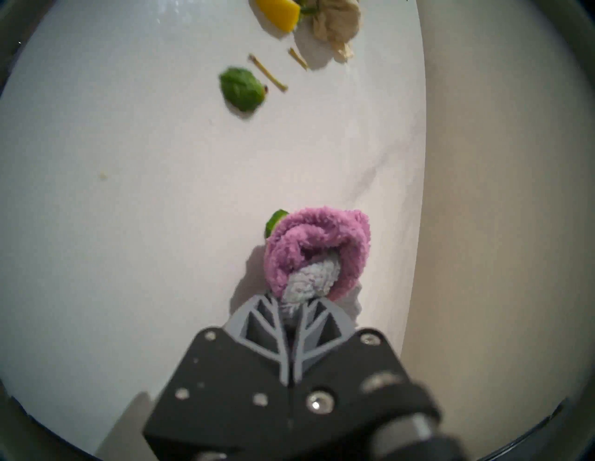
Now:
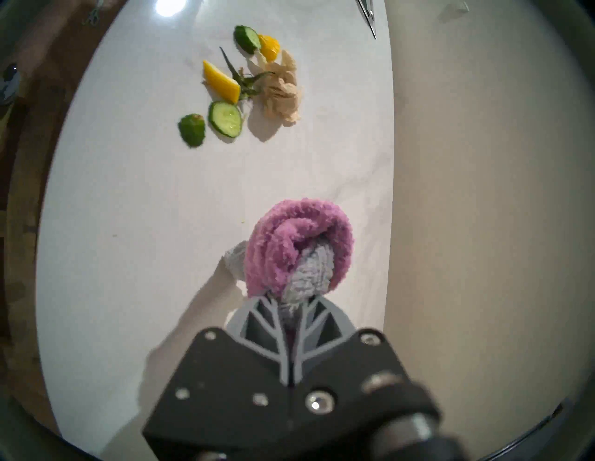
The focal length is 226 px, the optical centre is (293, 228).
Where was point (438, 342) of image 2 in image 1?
[463, 328]
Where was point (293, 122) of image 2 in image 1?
[345, 58]
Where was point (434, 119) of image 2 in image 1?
[468, 89]
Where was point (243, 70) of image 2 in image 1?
out of view
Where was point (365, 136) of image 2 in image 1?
[406, 97]
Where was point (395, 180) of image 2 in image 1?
[426, 153]
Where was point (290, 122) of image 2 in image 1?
[342, 57]
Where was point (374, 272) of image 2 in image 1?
[407, 253]
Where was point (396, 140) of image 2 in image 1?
[428, 110]
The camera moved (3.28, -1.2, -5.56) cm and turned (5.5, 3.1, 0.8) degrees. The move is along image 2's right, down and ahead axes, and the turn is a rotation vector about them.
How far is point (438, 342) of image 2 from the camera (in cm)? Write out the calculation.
In image 1: (463, 328)
Lens distortion: too large to triangulate
Depth ≈ 78.3 cm
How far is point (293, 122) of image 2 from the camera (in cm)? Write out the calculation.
In image 1: (345, 58)
Lens distortion: too large to triangulate
Depth ≈ 25.5 cm
